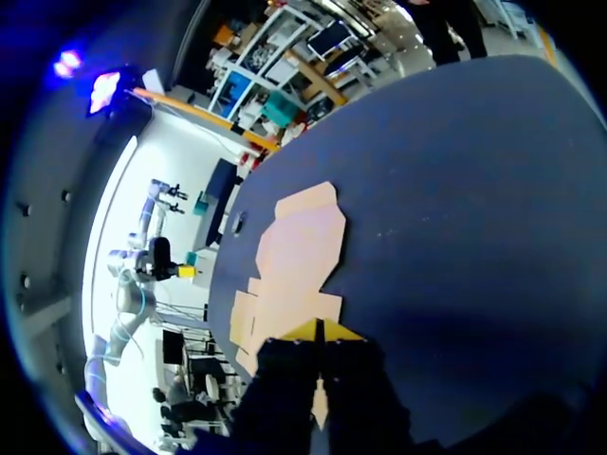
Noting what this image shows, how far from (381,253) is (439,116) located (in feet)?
0.712

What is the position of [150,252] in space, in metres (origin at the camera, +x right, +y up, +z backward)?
(-0.423, -0.023, -0.370)

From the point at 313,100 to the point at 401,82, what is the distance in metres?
2.724

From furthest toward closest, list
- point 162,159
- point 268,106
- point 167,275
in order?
1. point 162,159
2. point 268,106
3. point 167,275

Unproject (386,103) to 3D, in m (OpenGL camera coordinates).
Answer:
(0.129, 0.262, -0.289)

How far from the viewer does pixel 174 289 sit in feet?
8.044

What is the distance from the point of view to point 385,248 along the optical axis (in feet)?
0.723

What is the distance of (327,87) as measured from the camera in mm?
1779

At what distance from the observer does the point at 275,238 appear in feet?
1.391

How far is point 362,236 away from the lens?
0.251 meters

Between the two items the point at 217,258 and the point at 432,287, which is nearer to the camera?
the point at 432,287

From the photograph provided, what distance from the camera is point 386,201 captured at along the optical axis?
0.238m

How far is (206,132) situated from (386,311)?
3.887 m

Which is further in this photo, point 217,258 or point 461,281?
point 217,258

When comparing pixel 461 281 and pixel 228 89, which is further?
pixel 228 89

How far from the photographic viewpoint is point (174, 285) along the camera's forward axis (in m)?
2.450

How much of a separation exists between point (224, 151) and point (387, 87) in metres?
3.652

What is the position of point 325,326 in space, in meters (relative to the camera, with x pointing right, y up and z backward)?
(0.004, -0.043, -0.097)

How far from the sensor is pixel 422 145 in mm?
214

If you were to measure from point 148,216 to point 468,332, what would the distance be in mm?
1616

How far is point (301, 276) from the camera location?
1.049ft

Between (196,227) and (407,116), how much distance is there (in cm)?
331.1

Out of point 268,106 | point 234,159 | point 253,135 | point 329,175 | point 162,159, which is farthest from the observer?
point 234,159
